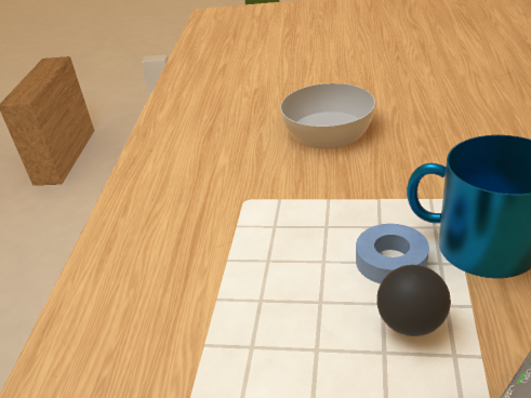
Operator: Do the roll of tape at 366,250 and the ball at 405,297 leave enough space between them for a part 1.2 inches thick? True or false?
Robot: False.
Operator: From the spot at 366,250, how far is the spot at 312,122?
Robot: About 11.3 inches.
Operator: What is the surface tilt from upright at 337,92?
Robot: About 11°.
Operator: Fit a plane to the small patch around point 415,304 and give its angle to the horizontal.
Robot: About 51°.
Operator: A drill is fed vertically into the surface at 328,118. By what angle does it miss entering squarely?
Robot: About 0°.
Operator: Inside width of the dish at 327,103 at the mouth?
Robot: About 4.5 inches.
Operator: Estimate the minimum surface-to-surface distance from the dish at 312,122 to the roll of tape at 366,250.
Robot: About 6.8 inches.
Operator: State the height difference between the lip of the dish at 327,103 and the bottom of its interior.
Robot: About 1.4 inches.
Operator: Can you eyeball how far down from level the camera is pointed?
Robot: About 35°.
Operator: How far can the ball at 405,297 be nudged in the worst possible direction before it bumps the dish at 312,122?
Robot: About 10.0 inches.
